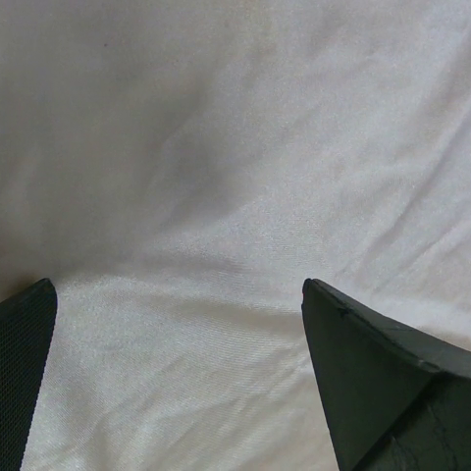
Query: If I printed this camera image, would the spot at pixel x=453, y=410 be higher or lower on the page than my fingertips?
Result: lower
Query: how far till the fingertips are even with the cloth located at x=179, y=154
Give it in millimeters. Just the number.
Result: 46
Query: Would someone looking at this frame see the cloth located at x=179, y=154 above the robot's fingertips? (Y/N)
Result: Y
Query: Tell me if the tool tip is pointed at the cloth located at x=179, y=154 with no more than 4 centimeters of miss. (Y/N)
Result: Y
